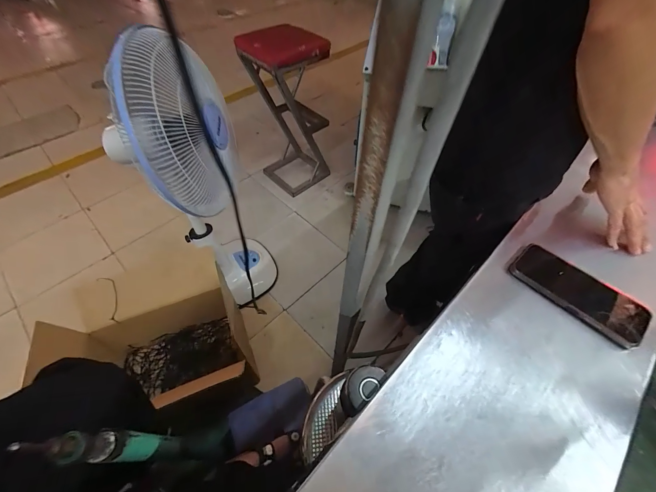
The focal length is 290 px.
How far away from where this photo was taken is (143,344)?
1.095m

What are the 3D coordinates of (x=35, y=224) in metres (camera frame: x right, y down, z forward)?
(-1.582, -0.119, 1.564)

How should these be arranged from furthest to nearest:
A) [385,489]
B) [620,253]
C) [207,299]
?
1. [207,299]
2. [620,253]
3. [385,489]

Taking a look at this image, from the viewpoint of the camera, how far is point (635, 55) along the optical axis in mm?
291

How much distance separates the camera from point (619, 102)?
335 mm

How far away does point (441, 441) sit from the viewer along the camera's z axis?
1.079ft

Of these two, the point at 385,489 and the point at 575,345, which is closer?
the point at 385,489

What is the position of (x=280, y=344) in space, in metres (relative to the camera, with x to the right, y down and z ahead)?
(-0.196, 0.400, 1.189)

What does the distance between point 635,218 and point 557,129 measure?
0.661 ft

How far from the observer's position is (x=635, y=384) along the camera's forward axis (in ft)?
1.189

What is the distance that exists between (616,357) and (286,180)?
1.574 meters

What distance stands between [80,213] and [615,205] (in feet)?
6.948

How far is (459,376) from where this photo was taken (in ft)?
1.214

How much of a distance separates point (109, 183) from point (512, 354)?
2.069 m

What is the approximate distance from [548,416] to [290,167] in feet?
5.366

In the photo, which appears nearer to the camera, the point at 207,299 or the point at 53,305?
the point at 207,299

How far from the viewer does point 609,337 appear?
1.297 feet

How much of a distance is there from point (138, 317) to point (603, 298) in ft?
3.926

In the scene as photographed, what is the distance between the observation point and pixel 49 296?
130.8cm

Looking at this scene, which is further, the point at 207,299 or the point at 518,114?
the point at 207,299

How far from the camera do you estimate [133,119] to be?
1.803ft

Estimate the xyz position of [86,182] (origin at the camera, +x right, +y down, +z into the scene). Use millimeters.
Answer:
(-1412, -371, 1690)

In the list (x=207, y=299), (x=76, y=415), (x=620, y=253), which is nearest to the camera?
(x=76, y=415)
